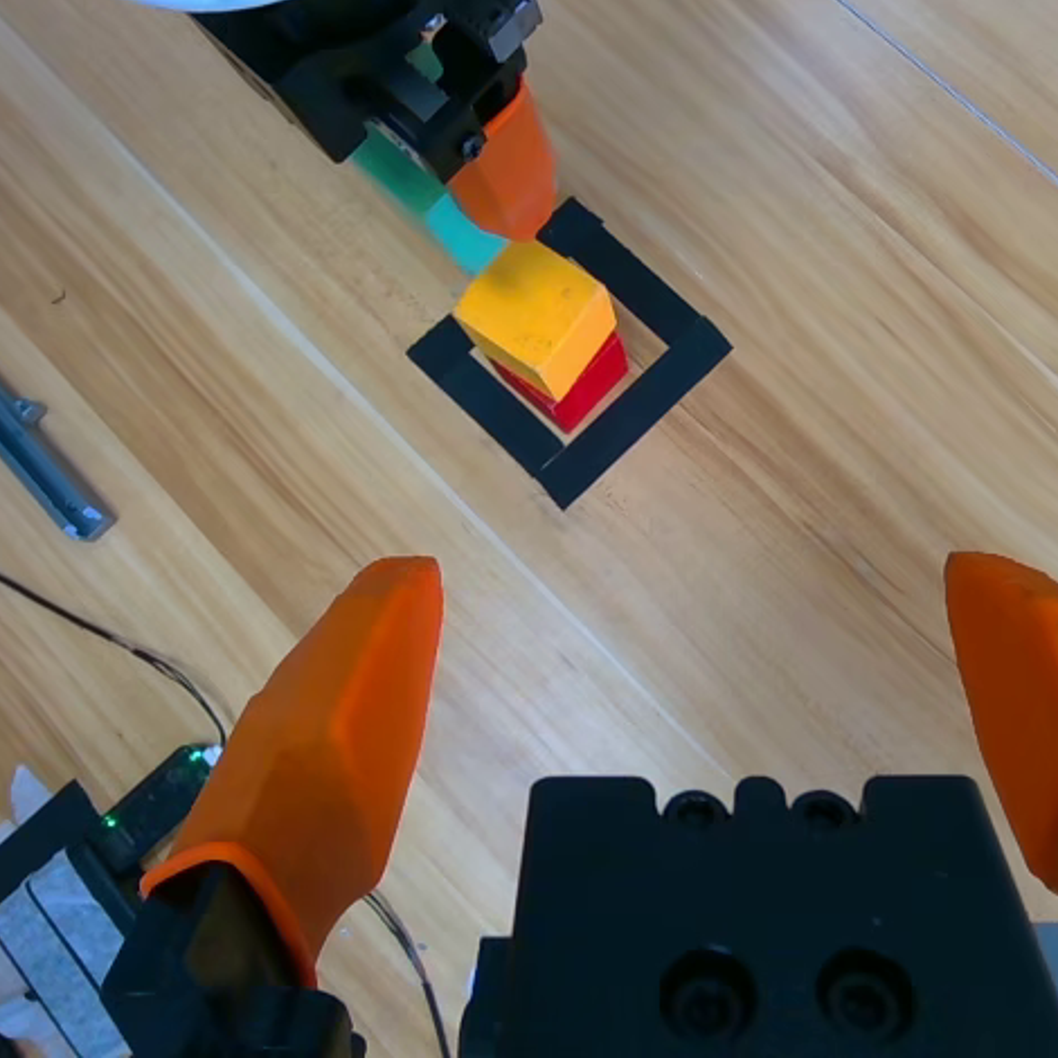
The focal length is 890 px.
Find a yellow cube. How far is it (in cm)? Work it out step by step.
Location: (536, 314)
Opposite edges: (500, 363), (574, 264)
Apparent size = √((574 - 500)² + (363 - 264)²) = 124 px
Physical size ≈ 4.3 cm
Distance from the camera = focal length × physical size / apparent size = 890 × 4.3 / 124 = 30.9 cm
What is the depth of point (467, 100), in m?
0.196
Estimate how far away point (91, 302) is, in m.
0.403
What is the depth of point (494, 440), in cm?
38.4
